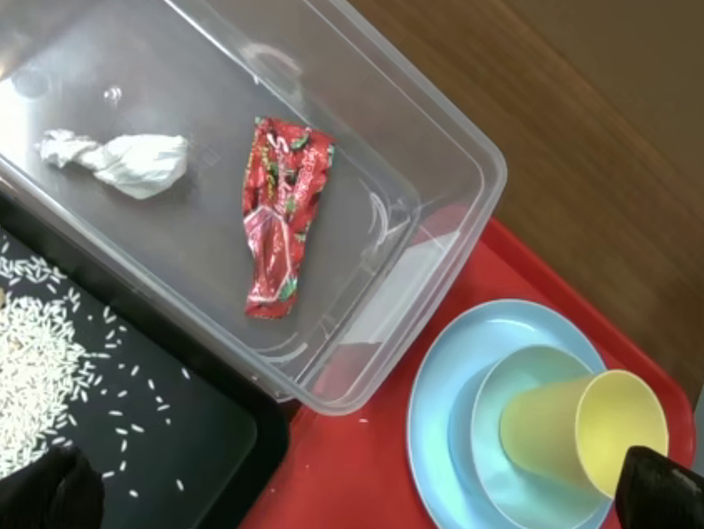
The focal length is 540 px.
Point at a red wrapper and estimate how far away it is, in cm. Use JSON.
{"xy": [289, 159], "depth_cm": 36.1}
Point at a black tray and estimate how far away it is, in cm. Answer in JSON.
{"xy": [219, 448], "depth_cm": 31.9}
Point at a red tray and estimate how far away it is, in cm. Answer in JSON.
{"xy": [337, 526], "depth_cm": 33.6}
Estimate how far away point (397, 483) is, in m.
0.357
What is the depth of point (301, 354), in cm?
34.9
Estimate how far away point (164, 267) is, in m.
0.329
